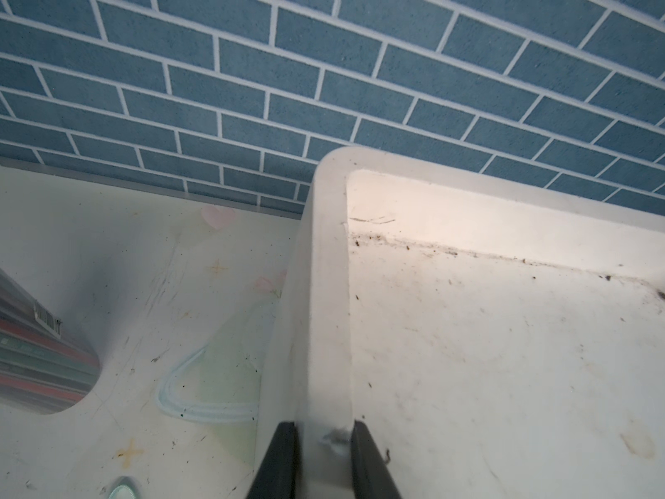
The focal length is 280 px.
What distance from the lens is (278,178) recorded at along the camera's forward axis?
0.452m

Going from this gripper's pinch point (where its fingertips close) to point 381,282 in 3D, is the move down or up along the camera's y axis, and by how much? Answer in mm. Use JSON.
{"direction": "up", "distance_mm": 39}

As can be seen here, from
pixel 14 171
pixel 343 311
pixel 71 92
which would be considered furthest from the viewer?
pixel 14 171

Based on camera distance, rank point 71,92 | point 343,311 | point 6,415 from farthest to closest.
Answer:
1. point 71,92
2. point 6,415
3. point 343,311

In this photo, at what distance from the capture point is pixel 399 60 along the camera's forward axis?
0.334 meters

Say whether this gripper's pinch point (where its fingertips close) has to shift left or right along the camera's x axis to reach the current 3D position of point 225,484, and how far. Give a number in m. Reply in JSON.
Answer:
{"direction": "left", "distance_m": 0.101}

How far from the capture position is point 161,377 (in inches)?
11.47

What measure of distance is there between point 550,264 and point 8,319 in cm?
35.1

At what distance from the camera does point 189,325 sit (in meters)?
0.331

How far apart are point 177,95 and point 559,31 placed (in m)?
0.436

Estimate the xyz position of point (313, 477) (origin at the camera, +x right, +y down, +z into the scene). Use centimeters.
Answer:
(-0.5, 5.3, 6.6)

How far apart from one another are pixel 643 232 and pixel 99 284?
0.488 m

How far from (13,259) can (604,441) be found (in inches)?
21.60

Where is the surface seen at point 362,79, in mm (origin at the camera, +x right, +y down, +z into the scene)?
(35, -189, 349)

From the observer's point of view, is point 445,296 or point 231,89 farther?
point 231,89

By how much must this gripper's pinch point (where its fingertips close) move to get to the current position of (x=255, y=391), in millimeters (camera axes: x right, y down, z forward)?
(-85, 98, 218)

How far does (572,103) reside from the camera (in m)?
0.376

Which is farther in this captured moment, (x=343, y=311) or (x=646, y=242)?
(x=646, y=242)

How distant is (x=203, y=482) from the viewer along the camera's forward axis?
0.252 m

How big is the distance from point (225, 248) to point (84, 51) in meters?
0.260

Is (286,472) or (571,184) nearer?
(286,472)

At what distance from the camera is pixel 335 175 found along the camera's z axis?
129 millimetres

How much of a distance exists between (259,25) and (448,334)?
0.338m

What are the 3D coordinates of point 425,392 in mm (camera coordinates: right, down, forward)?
(42, 62, 127)

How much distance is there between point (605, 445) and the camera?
13.0 centimetres

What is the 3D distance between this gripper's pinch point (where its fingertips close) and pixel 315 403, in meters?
0.020

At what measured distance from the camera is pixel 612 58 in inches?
13.36
